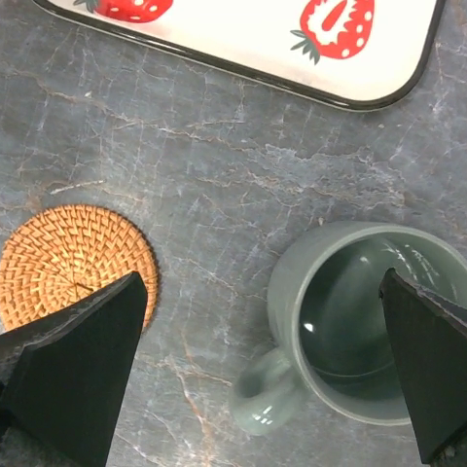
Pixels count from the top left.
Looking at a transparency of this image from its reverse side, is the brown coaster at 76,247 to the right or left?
Right.

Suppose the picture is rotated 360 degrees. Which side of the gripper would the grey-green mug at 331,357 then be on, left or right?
Right.

